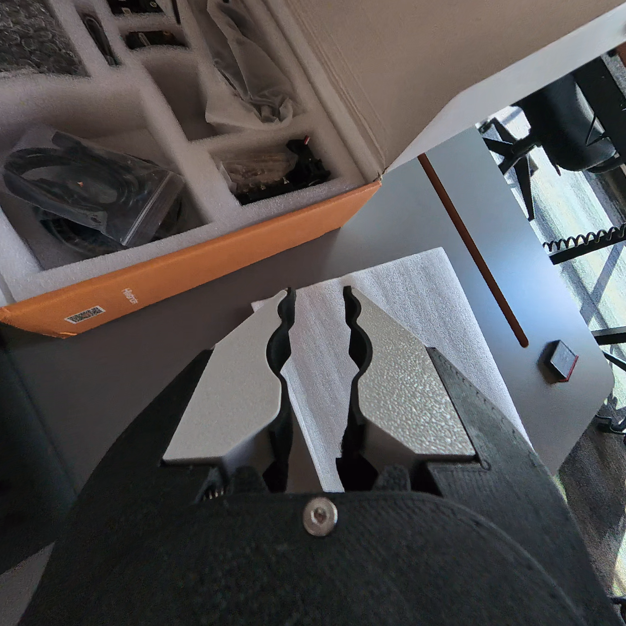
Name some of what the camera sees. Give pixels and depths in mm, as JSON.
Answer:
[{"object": "white foam sheet", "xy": [408, 281], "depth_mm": 357}, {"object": "grey table", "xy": [501, 255], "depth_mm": 439}]

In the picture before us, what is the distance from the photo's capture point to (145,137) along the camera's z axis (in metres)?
0.261

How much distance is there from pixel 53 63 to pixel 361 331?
0.290 m

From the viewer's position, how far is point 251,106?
0.251m

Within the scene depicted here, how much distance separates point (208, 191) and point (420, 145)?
7.19 inches

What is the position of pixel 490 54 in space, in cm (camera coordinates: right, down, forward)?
(17.3, -25.0, 27.5)

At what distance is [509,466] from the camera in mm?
59

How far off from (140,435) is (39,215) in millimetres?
240

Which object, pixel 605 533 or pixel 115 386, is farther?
pixel 605 533

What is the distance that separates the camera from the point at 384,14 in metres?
0.278

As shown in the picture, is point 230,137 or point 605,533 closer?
point 230,137

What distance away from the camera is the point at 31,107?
208mm

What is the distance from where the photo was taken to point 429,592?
0.134 ft

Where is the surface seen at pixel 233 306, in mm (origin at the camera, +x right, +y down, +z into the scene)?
(-76, -6, 279)

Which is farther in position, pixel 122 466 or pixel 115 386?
pixel 115 386

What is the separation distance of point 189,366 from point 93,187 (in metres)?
0.196

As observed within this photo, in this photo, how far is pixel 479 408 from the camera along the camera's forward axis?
0.072 m

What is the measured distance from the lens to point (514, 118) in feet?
6.173
